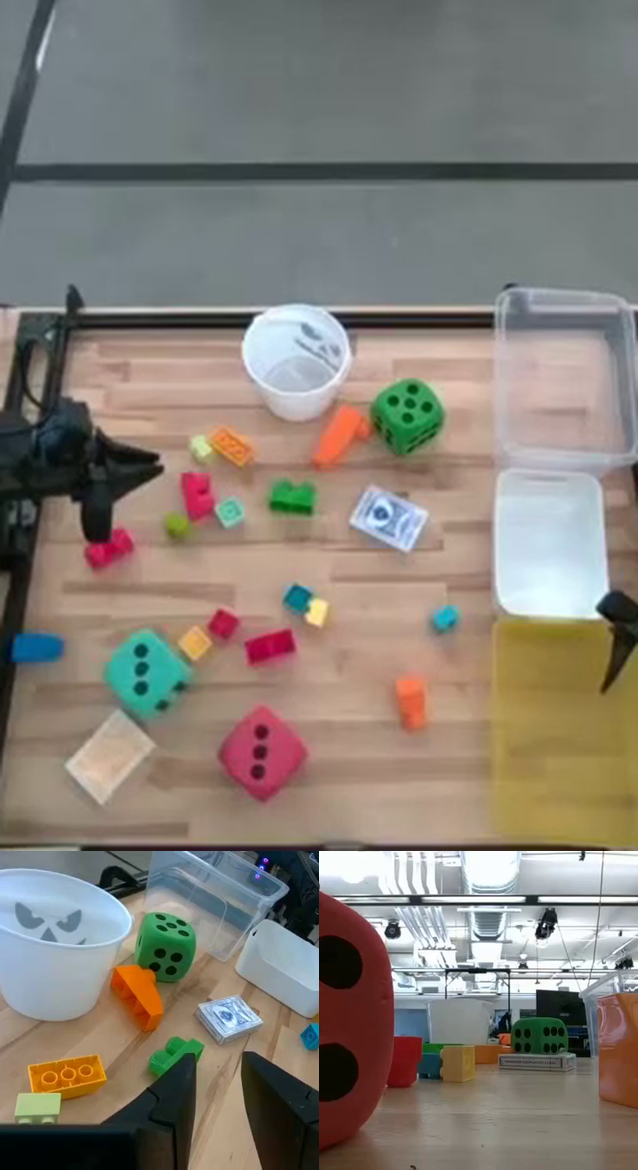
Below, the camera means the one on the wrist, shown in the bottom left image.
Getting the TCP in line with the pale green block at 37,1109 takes 13.7 centimetres to the left and 9.5 centimetres down.
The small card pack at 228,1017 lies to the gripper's right.
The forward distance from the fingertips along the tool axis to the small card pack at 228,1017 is 29.9 centimetres.
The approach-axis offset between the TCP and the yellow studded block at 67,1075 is 14.0 centimetres.
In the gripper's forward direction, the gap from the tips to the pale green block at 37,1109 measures 9.2 centimetres.
